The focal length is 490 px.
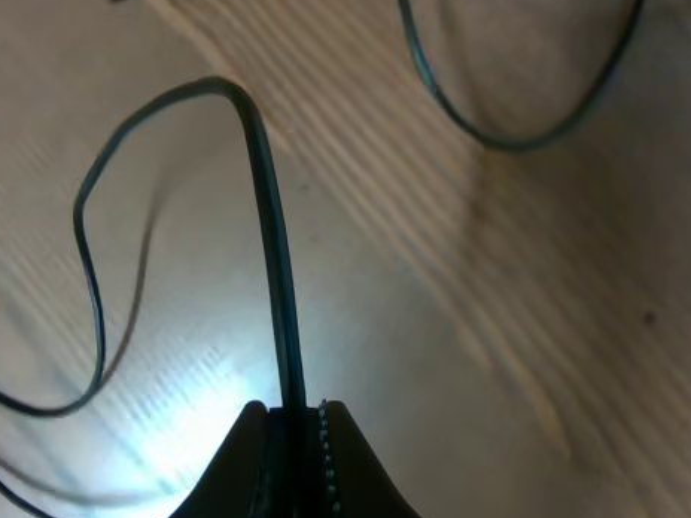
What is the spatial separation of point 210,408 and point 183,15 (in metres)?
0.233

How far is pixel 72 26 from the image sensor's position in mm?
280

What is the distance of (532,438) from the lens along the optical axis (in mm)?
270

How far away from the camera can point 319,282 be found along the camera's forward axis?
274 millimetres

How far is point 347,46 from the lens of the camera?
0.900ft

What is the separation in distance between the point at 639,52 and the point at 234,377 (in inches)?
11.09

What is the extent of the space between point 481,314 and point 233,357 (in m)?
0.141

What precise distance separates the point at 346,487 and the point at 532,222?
0.235m

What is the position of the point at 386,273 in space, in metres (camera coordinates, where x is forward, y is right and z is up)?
(0.273, 0.022, -0.008)

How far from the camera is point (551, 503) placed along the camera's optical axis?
0.269 m

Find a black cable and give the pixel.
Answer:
[273, 213]

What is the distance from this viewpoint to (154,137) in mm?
278

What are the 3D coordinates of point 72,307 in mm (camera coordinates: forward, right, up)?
(279, -166, -30)

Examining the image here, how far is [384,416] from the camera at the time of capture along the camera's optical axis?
0.894ft

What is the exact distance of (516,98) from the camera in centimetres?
27.1
